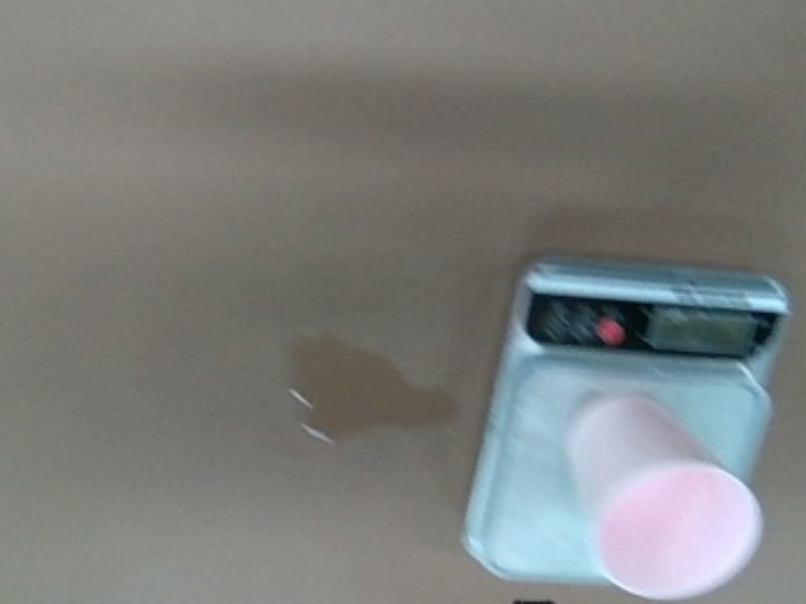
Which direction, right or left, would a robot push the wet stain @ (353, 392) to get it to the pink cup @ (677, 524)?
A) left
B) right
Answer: B
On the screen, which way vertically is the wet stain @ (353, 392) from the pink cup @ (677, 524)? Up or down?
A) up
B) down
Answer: A
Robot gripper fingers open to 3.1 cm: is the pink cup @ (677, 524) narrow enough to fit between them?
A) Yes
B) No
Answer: B
